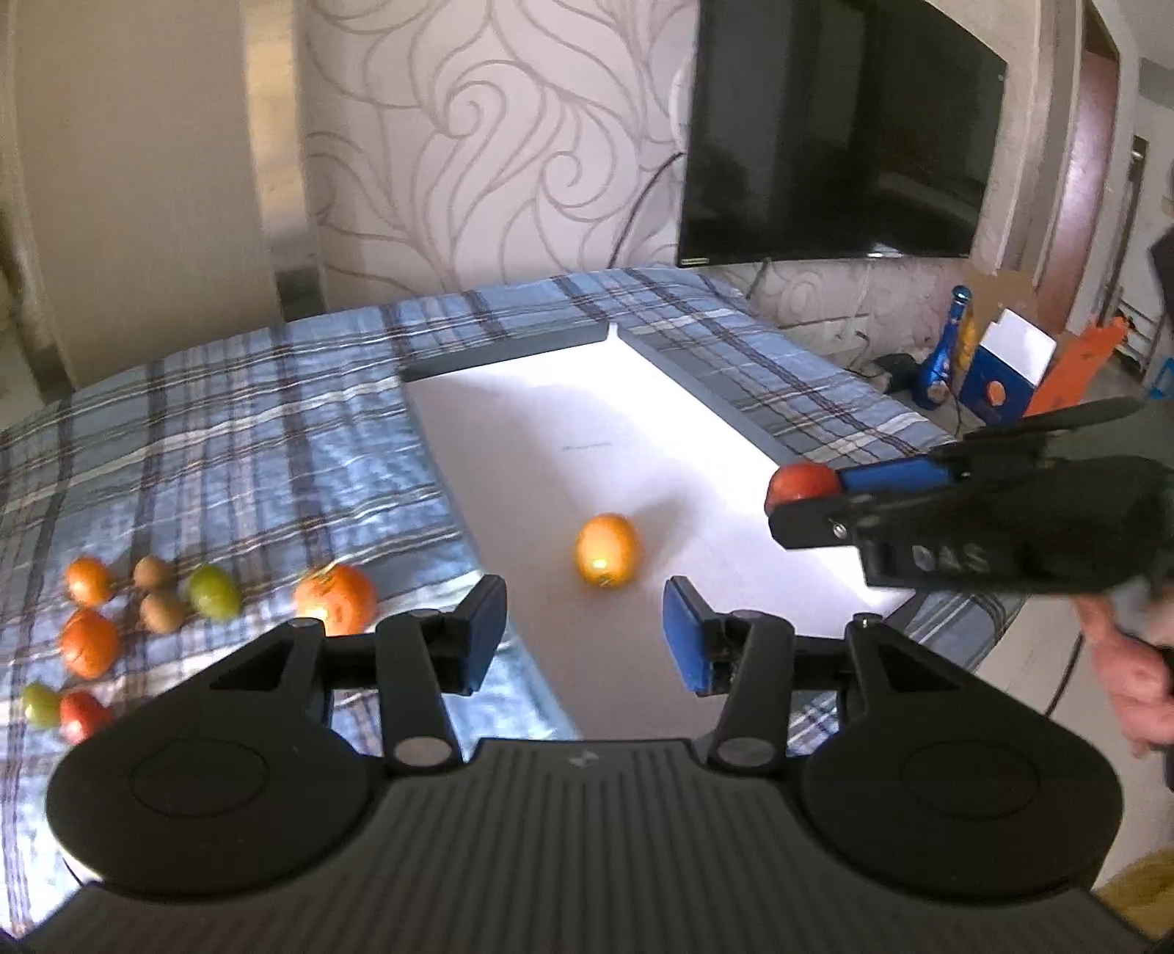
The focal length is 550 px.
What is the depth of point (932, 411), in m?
1.14
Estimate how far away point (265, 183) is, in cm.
43.5
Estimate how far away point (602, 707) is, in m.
0.21
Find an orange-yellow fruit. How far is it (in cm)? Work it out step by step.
Location: (606, 549)
Opposite edges: (607, 513), (607, 588)
Apparent span = 588 − 513 = 75 px
Real span ≈ 3.5 cm
Distance from the camera = focal length × real span ÷ apparent span = 550 × 3.5 ÷ 75 = 25.7 cm
